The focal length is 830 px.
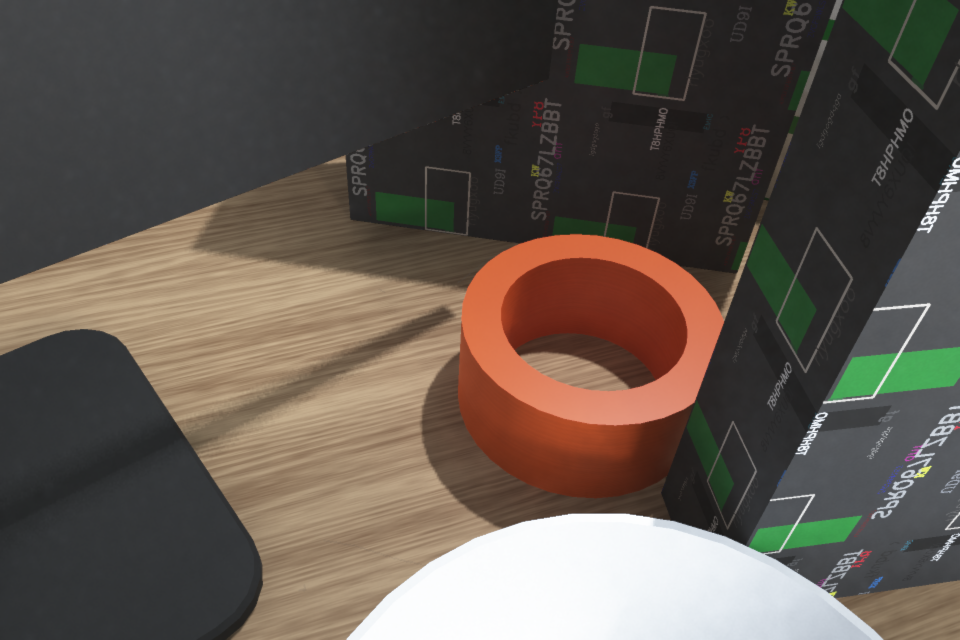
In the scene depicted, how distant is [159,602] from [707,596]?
18.4 centimetres

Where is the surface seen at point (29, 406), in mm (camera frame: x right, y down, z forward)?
(-184, 35, 340)

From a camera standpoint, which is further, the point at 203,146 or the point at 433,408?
the point at 433,408

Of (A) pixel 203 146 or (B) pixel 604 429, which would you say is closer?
(A) pixel 203 146

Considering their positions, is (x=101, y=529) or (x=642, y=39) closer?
(x=101, y=529)

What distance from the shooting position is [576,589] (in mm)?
274

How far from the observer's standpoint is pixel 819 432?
8.81 inches

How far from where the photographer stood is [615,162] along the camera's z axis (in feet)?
1.31

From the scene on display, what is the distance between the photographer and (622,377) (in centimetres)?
38.1

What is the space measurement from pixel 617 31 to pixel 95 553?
0.950 feet

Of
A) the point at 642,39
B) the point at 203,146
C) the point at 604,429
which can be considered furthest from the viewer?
the point at 642,39

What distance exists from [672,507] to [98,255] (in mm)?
304

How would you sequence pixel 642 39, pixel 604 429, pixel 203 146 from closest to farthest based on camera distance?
pixel 203 146
pixel 604 429
pixel 642 39

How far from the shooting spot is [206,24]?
237 mm

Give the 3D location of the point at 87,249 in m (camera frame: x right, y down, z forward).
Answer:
(-0.120, -0.022, 0.255)

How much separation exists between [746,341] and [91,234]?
0.662ft

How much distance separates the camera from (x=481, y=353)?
1.057ft

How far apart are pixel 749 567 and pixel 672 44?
0.22 m

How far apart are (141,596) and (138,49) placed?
0.18m

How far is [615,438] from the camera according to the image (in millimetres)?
307

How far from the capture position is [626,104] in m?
0.38

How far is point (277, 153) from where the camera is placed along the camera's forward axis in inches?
10.99

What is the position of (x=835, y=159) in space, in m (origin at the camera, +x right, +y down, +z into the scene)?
(0.085, -0.039, 0.200)
